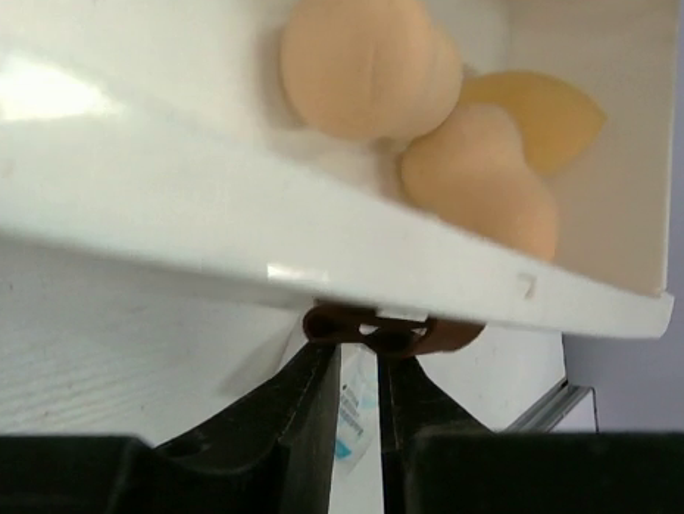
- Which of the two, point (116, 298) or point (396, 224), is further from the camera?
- point (116, 298)
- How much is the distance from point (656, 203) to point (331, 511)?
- about 28.7 centimetres
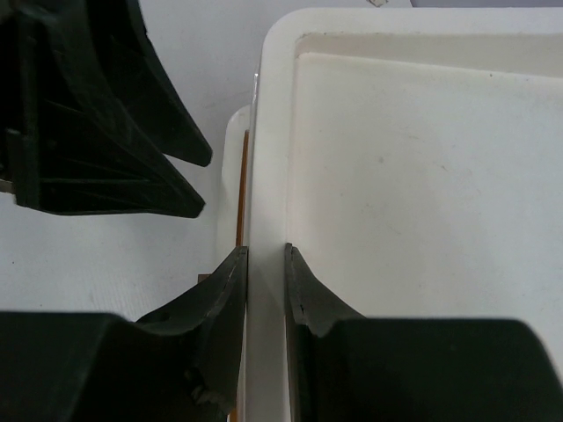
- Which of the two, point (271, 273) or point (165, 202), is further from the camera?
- point (165, 202)
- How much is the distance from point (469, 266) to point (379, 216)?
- about 4.8 centimetres
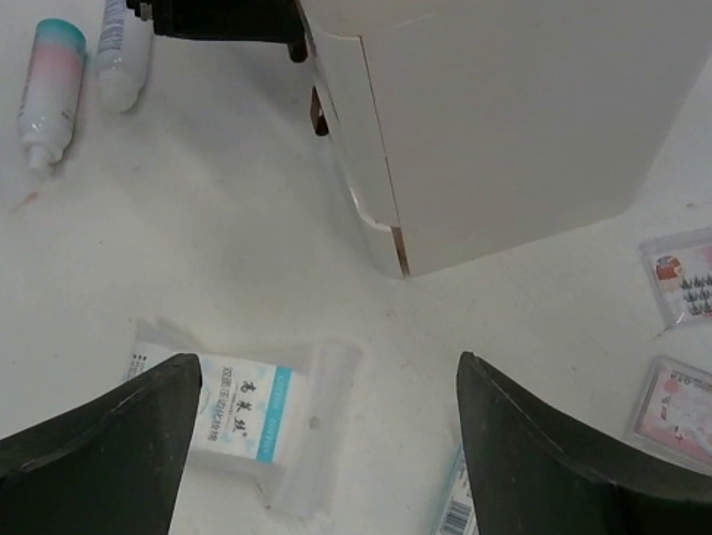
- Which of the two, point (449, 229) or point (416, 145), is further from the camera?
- point (449, 229)
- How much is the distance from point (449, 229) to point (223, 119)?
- about 25.2 centimetres
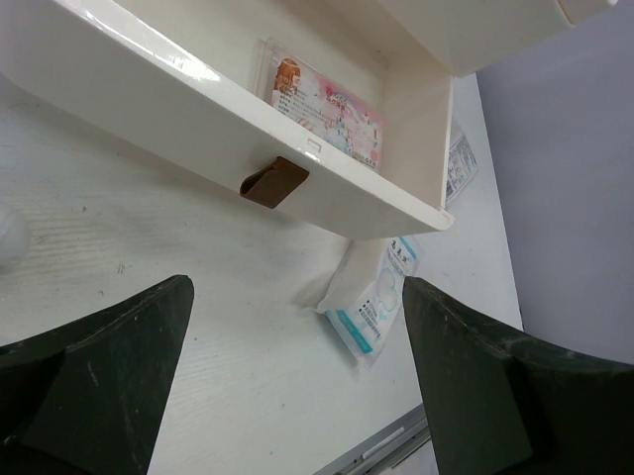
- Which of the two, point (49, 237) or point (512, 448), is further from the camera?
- point (49, 237)
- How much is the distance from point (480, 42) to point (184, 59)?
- about 21.0 centimetres
